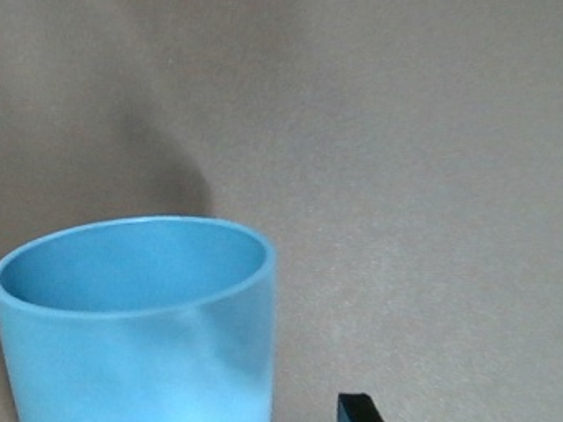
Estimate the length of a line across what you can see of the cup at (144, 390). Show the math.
Real span ≈ 6.8 cm
Edge pixels: (12, 390), (271, 390)
Span in the image = 271 − 12 = 259 px
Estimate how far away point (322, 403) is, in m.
0.226
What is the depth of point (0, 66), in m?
0.209
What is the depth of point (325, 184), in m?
0.217
